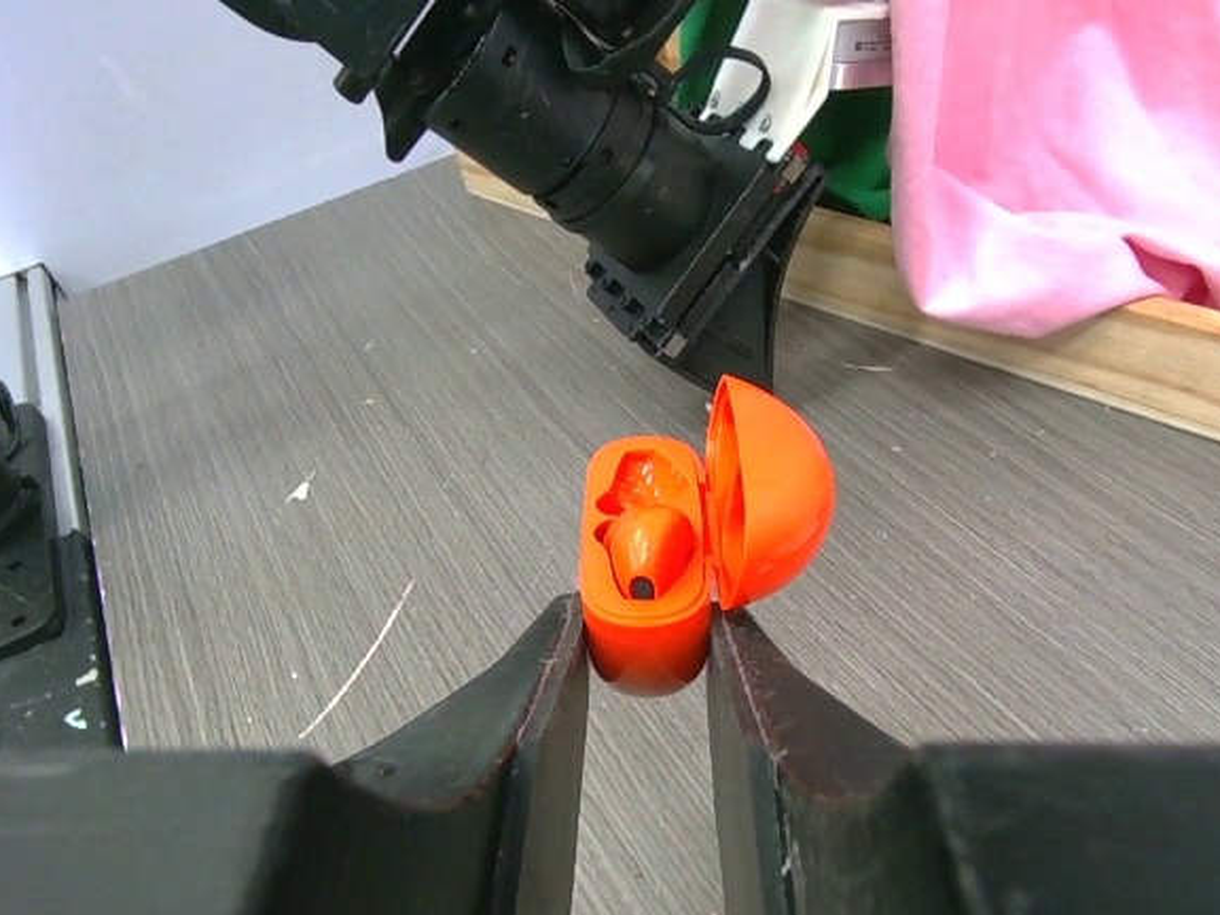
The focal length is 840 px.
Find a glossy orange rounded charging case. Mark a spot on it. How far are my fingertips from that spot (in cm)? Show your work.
Where the fingertips would meet: pixel (647, 617), depth ~ 14.9 cm
Glossy orange rounded charging case: pixel (649, 628), depth ~ 12.1 cm
Ahead = object depth - fingertip depth = 12.1 - 14.9 = -2.8 cm
Right of the fingertips ~ 0.1 cm
Down from the fingertips ~ -0.2 cm
Straight-line distance = sqrt(ahead**2 + right**2 + down**2) = sqrt((-2.8)**2 + 0.1**2 + (-0.2)**2) = 2.8 cm
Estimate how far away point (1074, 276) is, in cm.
34.4
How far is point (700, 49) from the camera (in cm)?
38.9
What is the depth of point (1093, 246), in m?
0.344
